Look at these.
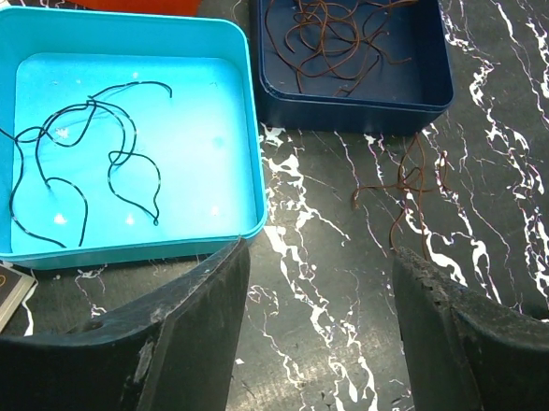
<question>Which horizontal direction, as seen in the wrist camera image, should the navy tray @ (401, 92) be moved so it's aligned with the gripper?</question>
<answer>Left</answer>
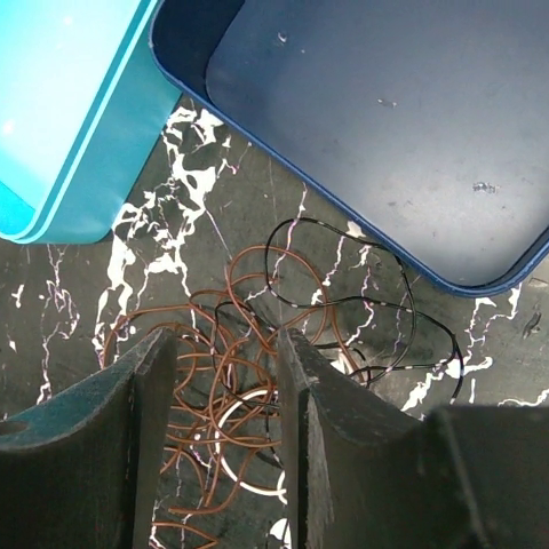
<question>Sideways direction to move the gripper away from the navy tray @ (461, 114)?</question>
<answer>Left</answer>
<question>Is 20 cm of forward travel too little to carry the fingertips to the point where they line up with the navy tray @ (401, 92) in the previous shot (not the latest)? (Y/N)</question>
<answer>Y</answer>
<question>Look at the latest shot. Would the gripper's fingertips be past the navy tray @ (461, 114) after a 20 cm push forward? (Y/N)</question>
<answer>Y</answer>
